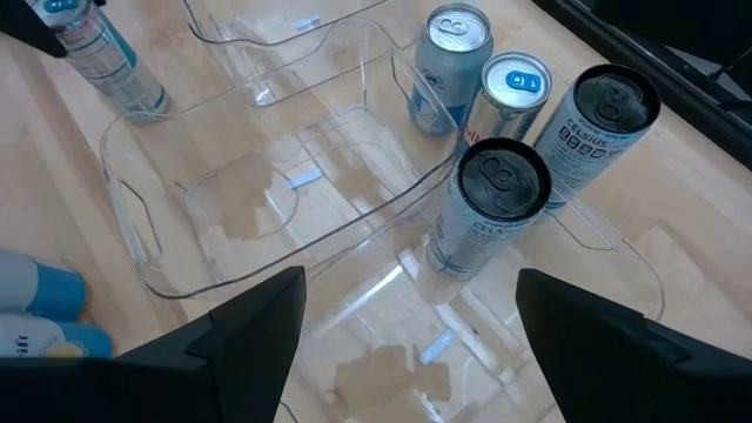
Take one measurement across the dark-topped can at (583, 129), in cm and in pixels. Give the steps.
Actual span ≈ 5.4 cm
Endpoints: (558, 104), (614, 160)
Span in pixels = sqrt((614 - 558)^2 + (160 - 104)^2) = 79 px
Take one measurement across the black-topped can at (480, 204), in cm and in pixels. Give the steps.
Actual span ≈ 5.1 cm
Endpoints: (451, 176), (513, 237)
Span in pixels = sqrt((513 - 451)^2 + (237 - 176)^2) = 87 px
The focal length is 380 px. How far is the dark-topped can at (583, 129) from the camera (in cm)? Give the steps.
Distance = focal length * actual span / span in pixels = 380 * 5.4 / 79 = 26.0 cm
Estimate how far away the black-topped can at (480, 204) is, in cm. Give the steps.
Distance = focal length * actual span / span in pixels = 380 * 5.1 / 87 = 22.3 cm
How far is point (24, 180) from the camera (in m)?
0.407
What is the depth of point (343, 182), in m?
0.397
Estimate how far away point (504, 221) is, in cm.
21.3
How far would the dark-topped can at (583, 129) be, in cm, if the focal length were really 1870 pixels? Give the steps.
Distance = focal length * actual span / span in pixels = 1870 * 5.4 / 79 = 127.8 cm
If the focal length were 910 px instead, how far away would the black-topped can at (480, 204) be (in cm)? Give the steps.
Distance = focal length * actual span / span in pixels = 910 * 5.1 / 87 = 53.3 cm
